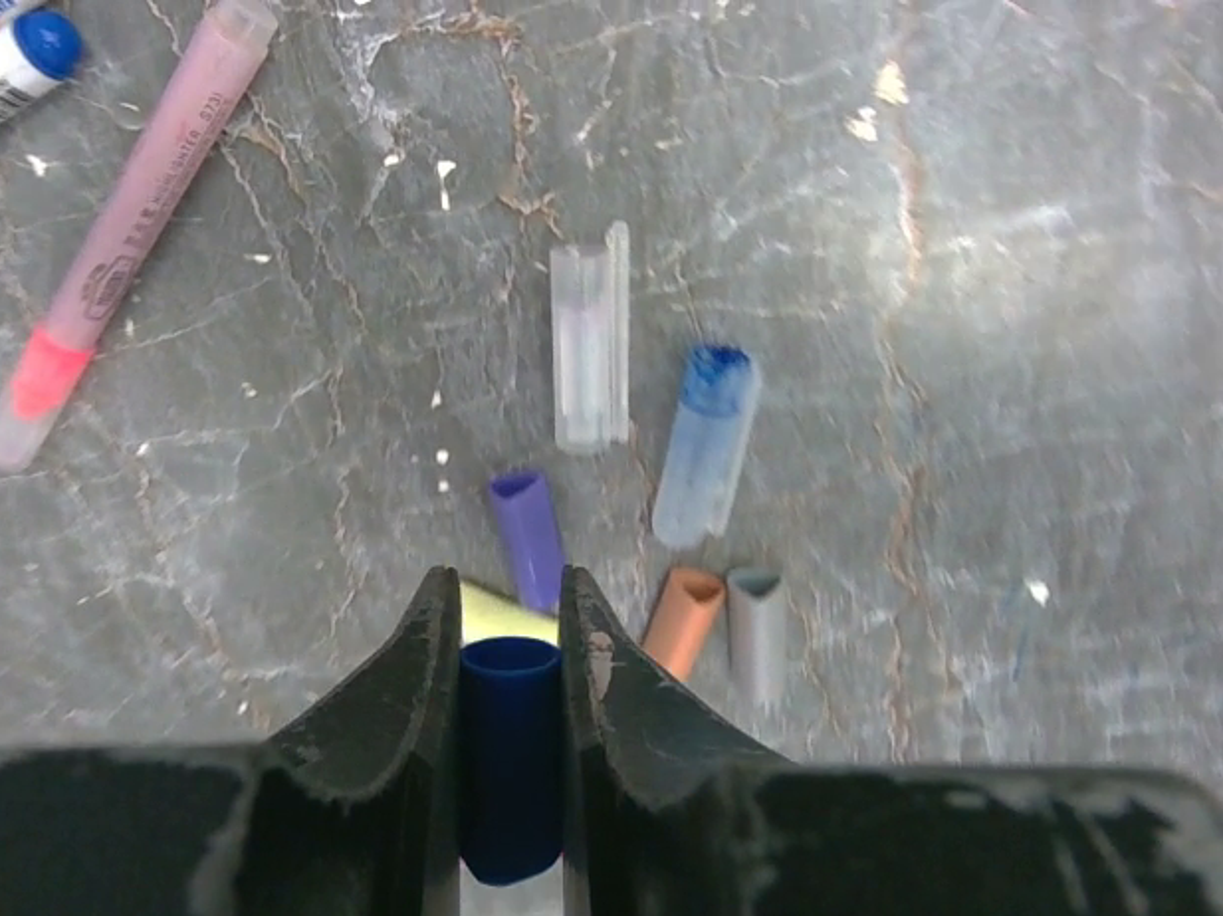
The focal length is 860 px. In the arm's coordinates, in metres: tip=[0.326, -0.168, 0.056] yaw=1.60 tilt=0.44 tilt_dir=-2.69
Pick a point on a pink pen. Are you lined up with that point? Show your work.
Pink pen: pixel (224, 54)
Spot straight below the gripper: (555, 472)
Gap right in the picture: about -0.057 m
Gap up in the picture: about 0.083 m
Picture right, in the arm's axes = (cos(yaw), sin(yaw)) = (cos(1.60), sin(1.60)) = (-0.029, 1.000)
Picture up, in the arm's axes = (-sin(yaw), cos(yaw)) = (-1.000, -0.029)
Move = gap right * picture right + gap up * picture up = -0.057 * (-0.029, 1.000) + 0.083 * (-1.000, -0.029) = (-0.081, -0.059) m
Goal = tip + move = (0.326, -0.168) + (-0.081, -0.059) = (0.245, -0.227) m
Distance to move = sqrt((-0.081)^2 + (-0.059)^2) = 0.100 m
Lined up (within 0.02 m)? 0.100 >= 0.02, so no
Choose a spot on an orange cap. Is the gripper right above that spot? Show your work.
Orange cap: pixel (690, 599)
Spot straight below the gripper: (555, 472)
Gap right in the picture: about 0.031 m
Gap up in the picture: about -0.025 m
Picture right, in the arm's axes = (cos(yaw), sin(yaw)) = (cos(1.60), sin(1.60)) = (-0.029, 1.000)
Picture up, in the arm's axes = (-sin(yaw), cos(yaw)) = (-1.000, -0.029)
Move = gap right * picture right + gap up * picture up = 0.031 * (-0.029, 1.000) + (-0.025) * (-1.000, -0.029) = (0.024, 0.032) m
Goal = tip + move = (0.326, -0.168) + (0.024, 0.032) = (0.350, -0.136) m
Distance to move = sqrt(0.024^2 + 0.032^2) = 0.040 m
Lined up (within 0.02 m)? 0.040 >= 0.02, so no
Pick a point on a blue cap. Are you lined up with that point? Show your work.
Blue cap: pixel (48, 38)
Spot straight below the gripper: (555, 472)
Gap right in the picture: about -0.090 m
Gap up in the picture: about 0.086 m
Picture right, in the arm's axes = (cos(yaw), sin(yaw)) = (cos(1.60), sin(1.60)) = (-0.029, 1.000)
Picture up, in the arm's axes = (-sin(yaw), cos(yaw)) = (-1.000, -0.029)
Move = gap right * picture right + gap up * picture up = -0.090 * (-0.029, 1.000) + 0.086 * (-1.000, -0.029) = (-0.083, -0.092) m
Goal = tip + move = (0.326, -0.168) + (-0.083, -0.092) = (0.243, -0.260) m
Distance to move = sqrt((-0.083)^2 + (-0.092)^2) = 0.124 m
Lined up (within 0.02 m)? 0.124 >= 0.02, so no
